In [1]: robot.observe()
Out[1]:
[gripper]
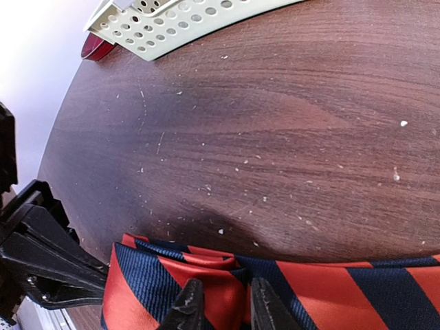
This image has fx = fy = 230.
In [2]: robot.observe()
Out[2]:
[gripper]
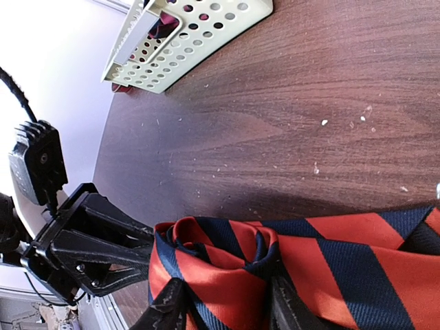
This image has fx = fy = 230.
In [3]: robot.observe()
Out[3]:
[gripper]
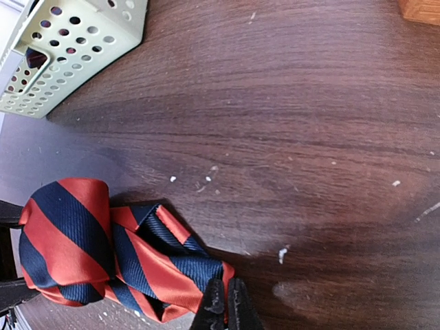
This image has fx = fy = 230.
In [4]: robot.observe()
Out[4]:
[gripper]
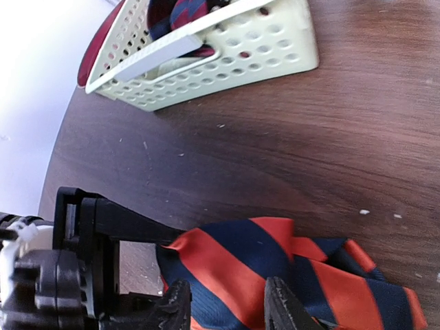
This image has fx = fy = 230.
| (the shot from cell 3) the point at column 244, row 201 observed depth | 102 mm. |
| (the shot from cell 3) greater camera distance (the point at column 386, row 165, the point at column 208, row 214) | The point at column 208, row 214. |
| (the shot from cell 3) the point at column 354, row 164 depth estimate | 83 mm. |
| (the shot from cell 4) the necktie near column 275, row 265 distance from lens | 105 mm. |
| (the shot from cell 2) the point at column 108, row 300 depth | 329 mm. |
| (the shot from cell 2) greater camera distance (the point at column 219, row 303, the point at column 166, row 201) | The point at column 166, row 201. |
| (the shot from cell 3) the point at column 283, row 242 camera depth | 91 mm. |
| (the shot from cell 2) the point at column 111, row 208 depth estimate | 167 mm. |
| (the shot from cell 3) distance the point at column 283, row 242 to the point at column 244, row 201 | 25 mm. |
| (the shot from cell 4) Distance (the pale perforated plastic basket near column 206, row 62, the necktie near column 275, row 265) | 140 mm. |
